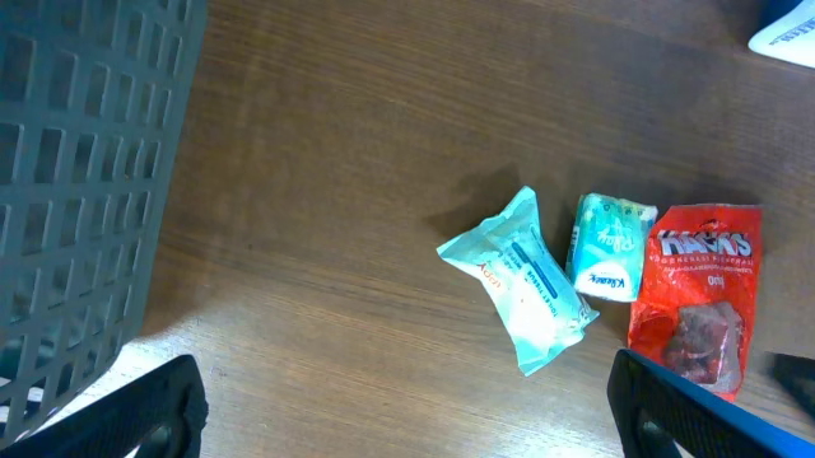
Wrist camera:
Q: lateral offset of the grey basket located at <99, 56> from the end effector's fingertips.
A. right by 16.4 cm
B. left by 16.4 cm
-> B
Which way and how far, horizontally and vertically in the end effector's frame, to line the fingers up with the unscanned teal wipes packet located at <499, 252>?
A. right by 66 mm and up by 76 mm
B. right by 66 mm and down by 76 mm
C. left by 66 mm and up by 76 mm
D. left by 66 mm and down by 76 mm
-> B
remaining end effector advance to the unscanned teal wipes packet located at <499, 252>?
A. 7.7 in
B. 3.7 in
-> A
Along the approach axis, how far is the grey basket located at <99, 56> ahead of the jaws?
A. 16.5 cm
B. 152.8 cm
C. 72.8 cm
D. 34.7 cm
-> A
